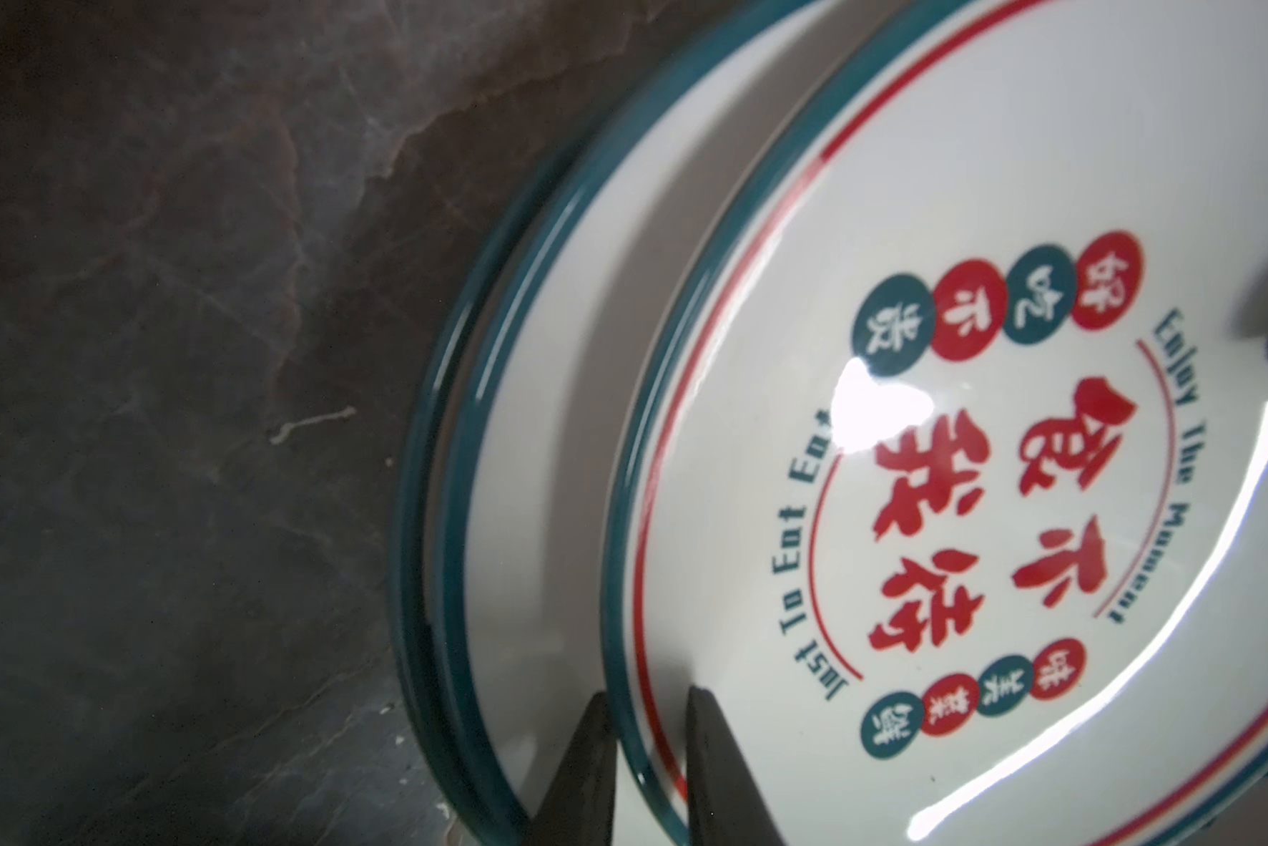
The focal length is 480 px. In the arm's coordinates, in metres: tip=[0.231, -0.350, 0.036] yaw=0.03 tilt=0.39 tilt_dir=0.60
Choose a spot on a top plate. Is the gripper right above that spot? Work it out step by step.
Top plate: pixel (970, 442)
Where the gripper would land: (648, 715)
Error right in the image ≈ 0.072 m
Error up in the image ≈ 0.046 m
Image right, in the arm's axes = (cos(yaw), sin(yaw)) = (cos(0.03), sin(0.03)) = (1.000, 0.030)
Image up, in the arm's axes = (-sin(yaw), cos(yaw)) = (-0.030, 1.000)
Move = error right * image right + error up * image up = 0.072 * (1.000, 0.030) + 0.046 * (-0.030, 1.000) = (0.071, 0.048) m
Goal = tip + move = (0.231, -0.350) + (0.071, 0.048) = (0.302, -0.302) m
Distance to move = sqrt(0.071^2 + 0.048^2) = 0.086 m
Lined up (within 0.02 m)? 0.086 >= 0.02, so no
